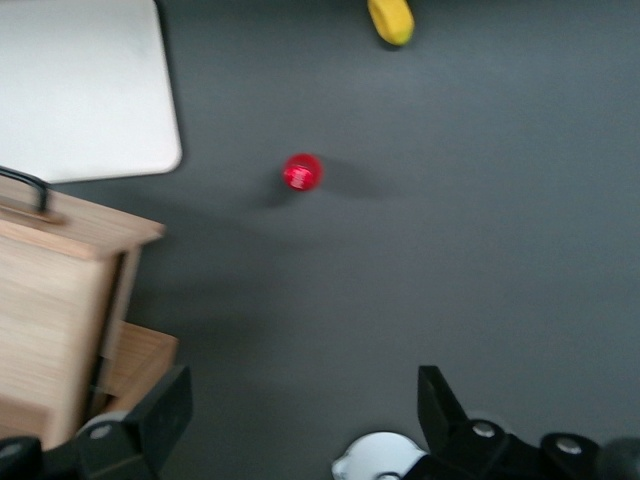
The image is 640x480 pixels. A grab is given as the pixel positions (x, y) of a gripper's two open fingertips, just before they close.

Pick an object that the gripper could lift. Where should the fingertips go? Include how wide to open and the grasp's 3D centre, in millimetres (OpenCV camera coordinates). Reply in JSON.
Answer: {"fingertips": [[279, 172], [325, 173]], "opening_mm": 66, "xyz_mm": [-31, -96, 548]}

